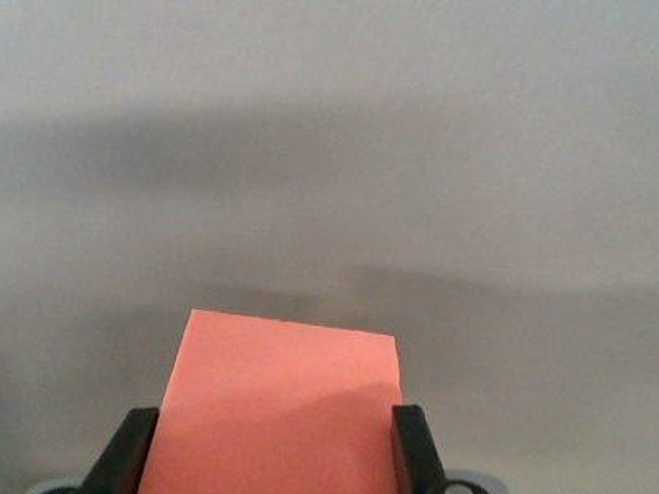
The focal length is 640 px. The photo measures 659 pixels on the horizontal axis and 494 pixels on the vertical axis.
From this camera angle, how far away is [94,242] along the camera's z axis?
24.9cm

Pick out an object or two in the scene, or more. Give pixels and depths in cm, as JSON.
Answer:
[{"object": "orange block", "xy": [280, 428], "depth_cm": 14.2}]

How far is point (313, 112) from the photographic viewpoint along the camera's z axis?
0.731 ft

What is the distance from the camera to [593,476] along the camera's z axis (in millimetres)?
266

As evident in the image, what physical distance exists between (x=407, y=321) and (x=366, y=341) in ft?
0.264

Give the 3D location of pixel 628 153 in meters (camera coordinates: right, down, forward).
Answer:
(0.102, -0.032, 0.218)

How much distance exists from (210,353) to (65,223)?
11.9cm

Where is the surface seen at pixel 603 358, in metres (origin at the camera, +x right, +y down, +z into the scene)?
(0.104, 0.042, 0.246)

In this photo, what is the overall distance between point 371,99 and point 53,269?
144 mm

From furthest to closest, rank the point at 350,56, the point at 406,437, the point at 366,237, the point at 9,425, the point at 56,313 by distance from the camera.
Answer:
the point at 9,425, the point at 56,313, the point at 366,237, the point at 350,56, the point at 406,437

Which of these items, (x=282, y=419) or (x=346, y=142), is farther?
(x=346, y=142)

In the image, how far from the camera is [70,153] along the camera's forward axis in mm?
237

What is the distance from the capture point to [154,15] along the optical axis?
0.215m

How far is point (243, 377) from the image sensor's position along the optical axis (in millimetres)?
154

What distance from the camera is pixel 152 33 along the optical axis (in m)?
0.218

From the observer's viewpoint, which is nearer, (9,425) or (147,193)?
(147,193)

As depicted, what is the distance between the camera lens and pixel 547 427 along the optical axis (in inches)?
10.22
